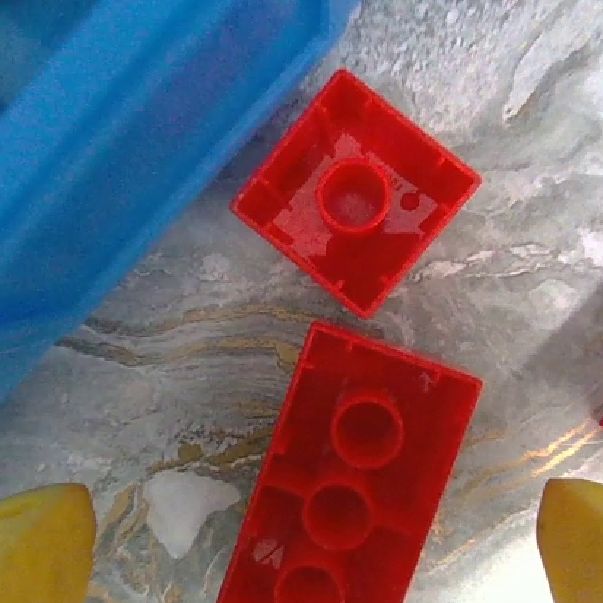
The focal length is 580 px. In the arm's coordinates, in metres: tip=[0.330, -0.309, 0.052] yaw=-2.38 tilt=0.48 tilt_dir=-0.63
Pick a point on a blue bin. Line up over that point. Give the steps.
Blue bin: at (120, 67)
Where the gripper would land: (318, 494)
Offset right in the picture: about -0.021 m
Offset up in the picture: about 0.062 m
Picture right, in the arm's axes = (cos(yaw), sin(yaw)) = (cos(-2.38), sin(-2.38)) = (-0.724, -0.690)
Picture up, in the arm's axes = (-sin(yaw), cos(yaw)) = (0.690, -0.724)
Move = offset right * picture right + offset up * picture up = -0.021 * (-0.724, -0.690) + 0.062 * (0.690, -0.724) = (0.058, -0.030) m
Target = tip + move = (0.330, -0.309) + (0.058, -0.030) = (0.388, -0.339) m
Distance to move = sqrt(0.058^2 + (-0.030)^2) = 0.065 m
Lined up before the move (within 0.02 m)? 0.065 >= 0.02, so no
